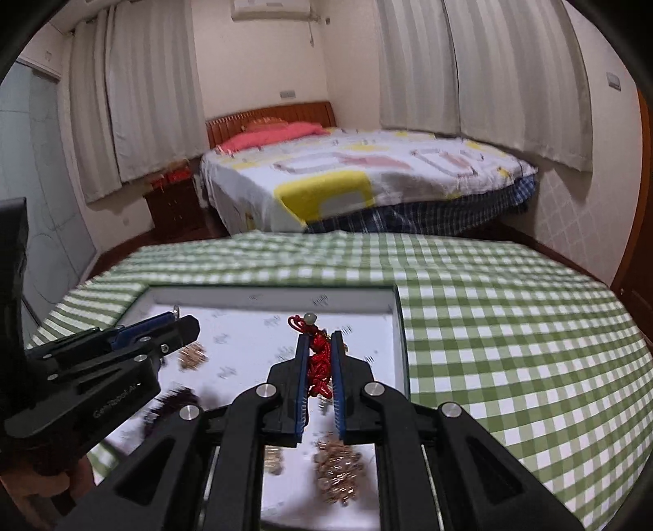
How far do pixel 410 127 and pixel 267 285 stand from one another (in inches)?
72.46

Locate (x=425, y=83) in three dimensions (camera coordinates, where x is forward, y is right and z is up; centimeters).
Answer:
(118.8, 72.6, 133.5)

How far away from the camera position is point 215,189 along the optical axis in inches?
51.84

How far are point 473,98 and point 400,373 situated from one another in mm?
1671

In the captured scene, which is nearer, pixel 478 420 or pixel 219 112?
pixel 478 420

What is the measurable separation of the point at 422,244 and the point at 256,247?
286mm

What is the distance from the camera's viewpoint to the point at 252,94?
6.362 feet

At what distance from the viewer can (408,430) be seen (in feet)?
0.18

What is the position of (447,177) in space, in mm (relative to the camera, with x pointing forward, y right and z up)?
(646, 398, 316)

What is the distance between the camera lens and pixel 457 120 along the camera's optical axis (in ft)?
3.94

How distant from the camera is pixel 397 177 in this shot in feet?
1.80

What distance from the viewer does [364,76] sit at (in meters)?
1.72

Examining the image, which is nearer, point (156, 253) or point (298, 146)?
point (156, 253)

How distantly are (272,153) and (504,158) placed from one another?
45.65 inches

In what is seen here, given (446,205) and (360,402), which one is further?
(446,205)

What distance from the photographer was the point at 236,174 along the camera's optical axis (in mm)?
713

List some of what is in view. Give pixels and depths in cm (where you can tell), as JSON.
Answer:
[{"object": "rose-gold chain", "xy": [338, 469]}, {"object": "tray", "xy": [398, 326], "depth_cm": 20.5}]

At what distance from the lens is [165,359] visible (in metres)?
0.23
